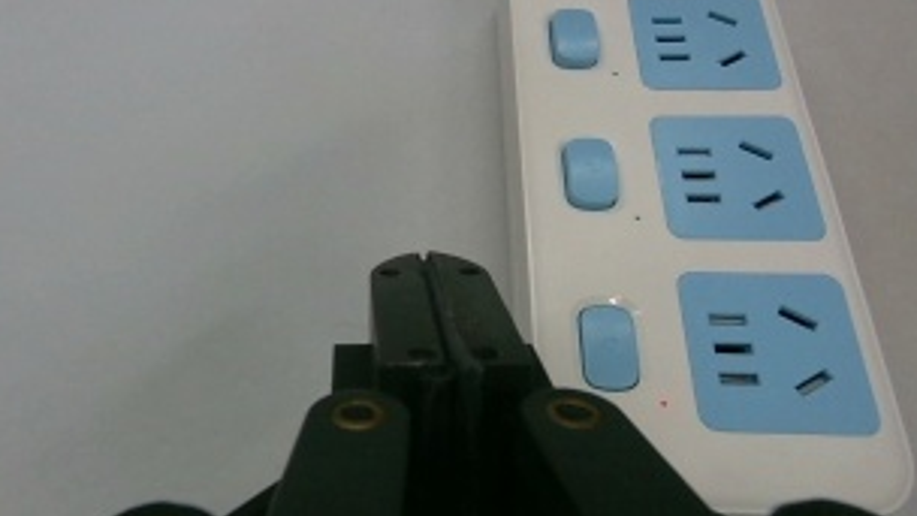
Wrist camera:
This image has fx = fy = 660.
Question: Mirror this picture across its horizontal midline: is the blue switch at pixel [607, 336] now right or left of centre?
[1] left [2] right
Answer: 2

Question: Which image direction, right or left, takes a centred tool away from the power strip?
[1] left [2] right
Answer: 1

